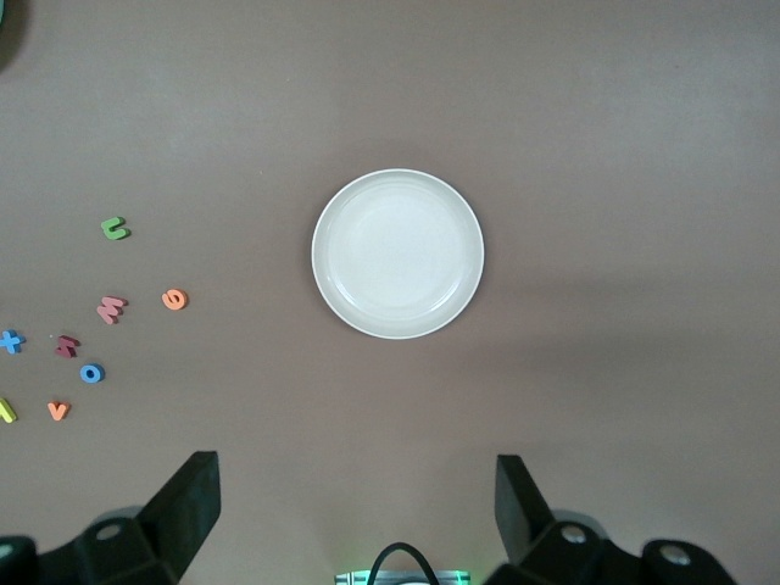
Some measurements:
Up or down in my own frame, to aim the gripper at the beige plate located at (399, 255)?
up
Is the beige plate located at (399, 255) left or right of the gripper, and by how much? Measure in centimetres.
right by 2.2cm
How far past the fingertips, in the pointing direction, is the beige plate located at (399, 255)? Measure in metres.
0.409m
